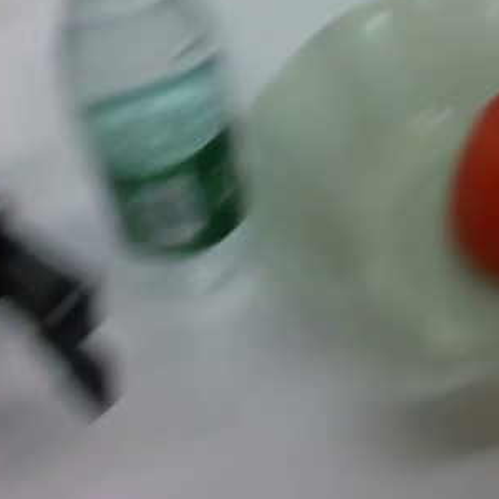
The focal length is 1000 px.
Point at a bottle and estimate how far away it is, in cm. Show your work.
Position in the image: (145, 63)
Edge pixels: (69, 78), (218, 49)
Size in the image = √((218 - 69)² + (78 - 49)²) = 152 px
Real size ≈ 5.8 cm
Depth = focal length · real size / size in the image = 1000 · 5.8 / 152 = 38.2 cm
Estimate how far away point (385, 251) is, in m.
0.434
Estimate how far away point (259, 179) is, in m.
0.409
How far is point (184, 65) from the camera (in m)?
0.364
